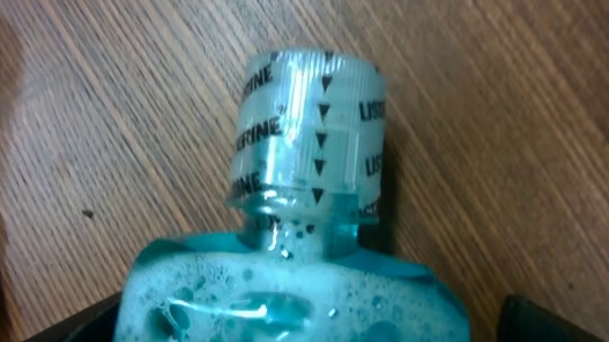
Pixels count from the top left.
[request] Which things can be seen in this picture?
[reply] A capped mouthwash bottle, a wood-grain surface and the dark tips of what look like gripper fingers.
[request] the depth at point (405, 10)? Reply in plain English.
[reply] Point (405, 10) appears at a camera distance of 10.4 centimetres.
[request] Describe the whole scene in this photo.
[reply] A clear bottle of foamy blue-green liquid is seen against a brown wood-grain surface. Its clear cap has a printed seal with repeated dark lettering and small triangles. Dark shapes, likely the gripper's fingers, show at the bottom left and right edges.
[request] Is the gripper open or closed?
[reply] Open, with its fingers apart.
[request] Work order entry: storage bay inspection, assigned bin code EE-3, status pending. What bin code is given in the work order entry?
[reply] EE-3
